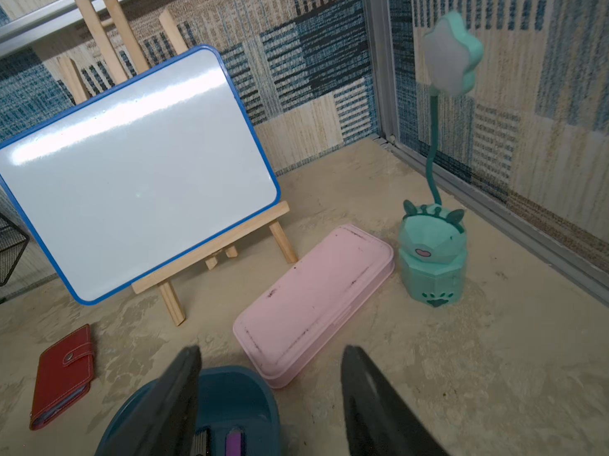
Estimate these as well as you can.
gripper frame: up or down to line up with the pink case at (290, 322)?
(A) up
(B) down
(B)
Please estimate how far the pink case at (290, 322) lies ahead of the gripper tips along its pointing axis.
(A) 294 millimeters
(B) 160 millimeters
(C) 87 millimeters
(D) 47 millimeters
(B)
